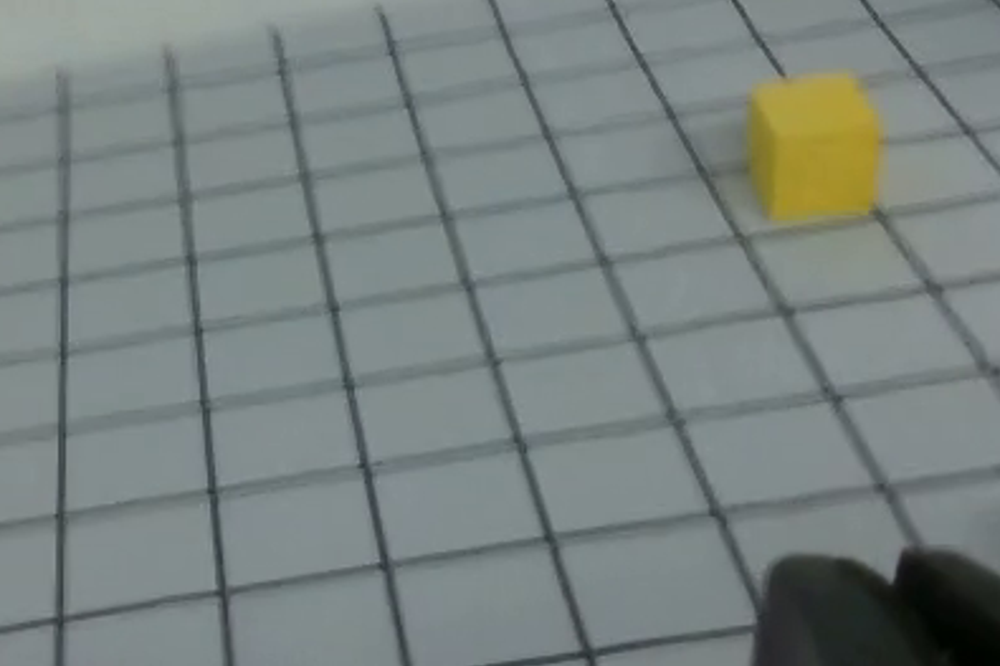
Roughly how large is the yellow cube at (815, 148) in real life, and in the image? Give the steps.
Actual size ≈ 5.4 cm
Endpoints: (809, 76), (821, 214)
Size in the image = √((821 − 809)² + (214 − 76)²) = 139 px
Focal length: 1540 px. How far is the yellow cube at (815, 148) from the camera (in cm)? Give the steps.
Distance from the camera = focal length × actual size / size in the image = 1540 × 5.4 / 139 = 59.8 cm
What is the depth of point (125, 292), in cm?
61.7
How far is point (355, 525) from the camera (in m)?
0.50
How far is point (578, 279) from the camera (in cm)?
58.0
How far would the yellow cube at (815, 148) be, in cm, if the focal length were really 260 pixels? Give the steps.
Distance from the camera = focal length × actual size / size in the image = 260 × 5.4 / 139 = 10.1 cm
